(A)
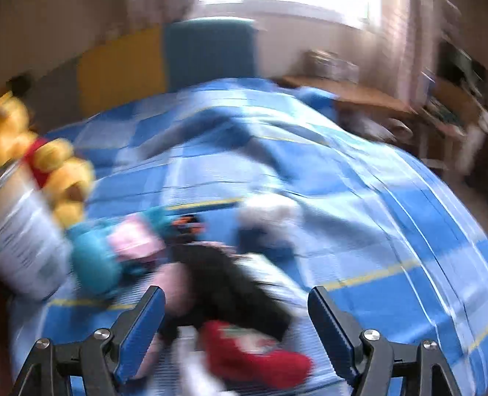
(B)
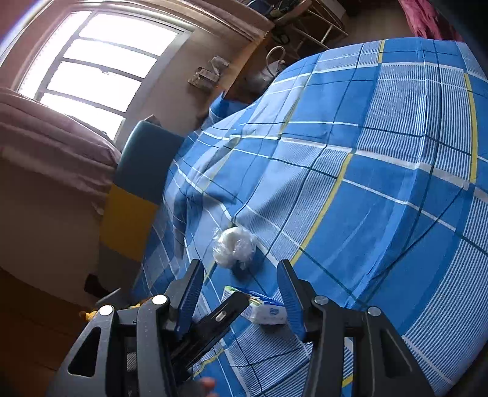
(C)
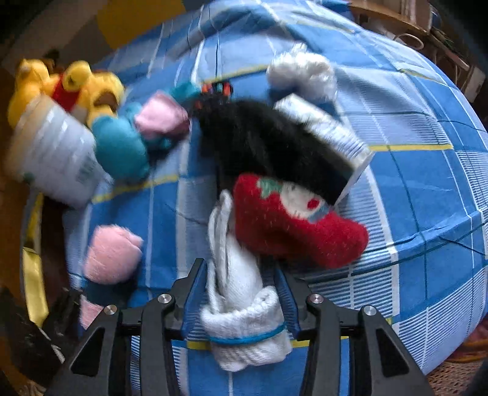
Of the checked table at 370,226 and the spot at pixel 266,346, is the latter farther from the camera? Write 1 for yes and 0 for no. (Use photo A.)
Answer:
0
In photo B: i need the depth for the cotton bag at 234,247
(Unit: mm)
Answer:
279 millimetres
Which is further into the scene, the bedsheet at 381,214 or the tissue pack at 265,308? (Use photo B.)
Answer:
The tissue pack
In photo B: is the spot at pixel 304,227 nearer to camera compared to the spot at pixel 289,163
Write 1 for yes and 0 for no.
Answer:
1
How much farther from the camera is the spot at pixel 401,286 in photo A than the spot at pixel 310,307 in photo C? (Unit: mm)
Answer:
140 millimetres
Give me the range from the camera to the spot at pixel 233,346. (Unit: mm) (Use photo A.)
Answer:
138 millimetres
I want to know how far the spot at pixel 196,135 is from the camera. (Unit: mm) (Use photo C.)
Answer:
193 millimetres
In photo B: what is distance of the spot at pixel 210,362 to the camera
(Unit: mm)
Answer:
269 millimetres
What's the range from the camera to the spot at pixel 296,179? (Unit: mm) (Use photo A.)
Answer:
371 millimetres
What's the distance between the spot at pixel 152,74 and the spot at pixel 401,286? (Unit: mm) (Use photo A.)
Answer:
967 millimetres
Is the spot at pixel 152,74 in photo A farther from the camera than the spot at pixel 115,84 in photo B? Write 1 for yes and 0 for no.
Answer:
0
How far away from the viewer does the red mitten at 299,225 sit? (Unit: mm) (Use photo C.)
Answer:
96 millimetres
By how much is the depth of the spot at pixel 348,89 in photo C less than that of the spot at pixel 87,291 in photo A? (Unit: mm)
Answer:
30 millimetres
